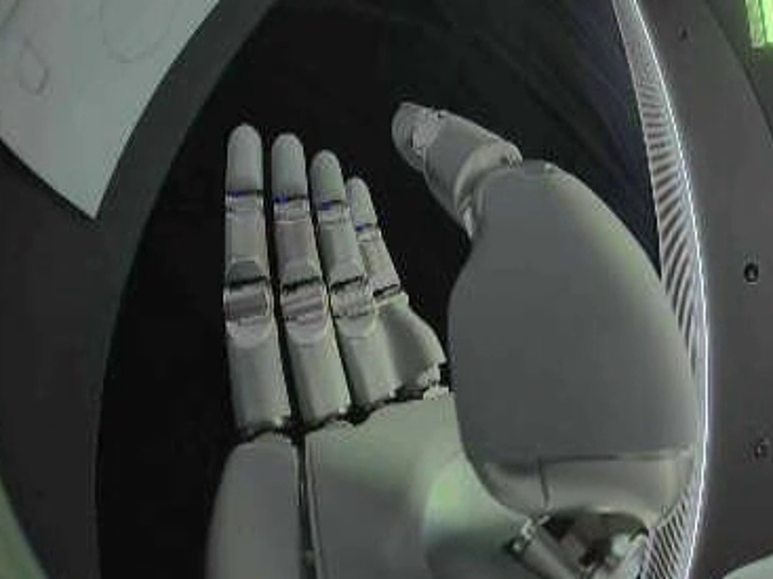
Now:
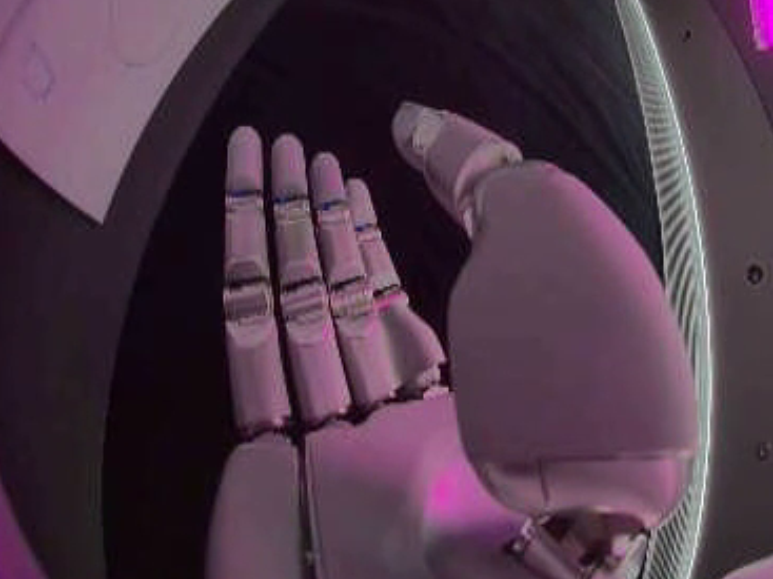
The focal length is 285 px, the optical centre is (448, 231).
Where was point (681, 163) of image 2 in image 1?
[678, 164]
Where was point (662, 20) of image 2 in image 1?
[660, 20]
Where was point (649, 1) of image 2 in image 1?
[646, 0]
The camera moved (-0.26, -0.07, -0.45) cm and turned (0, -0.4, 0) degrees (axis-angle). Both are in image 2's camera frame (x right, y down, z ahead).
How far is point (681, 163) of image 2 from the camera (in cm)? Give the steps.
In image 1: (678, 164)
Lens distortion: too large to triangulate
Depth: about 147.4 cm
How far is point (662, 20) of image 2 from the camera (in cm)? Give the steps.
In image 1: (660, 20)
Lens distortion: too large to triangulate
Depth: about 165.3 cm
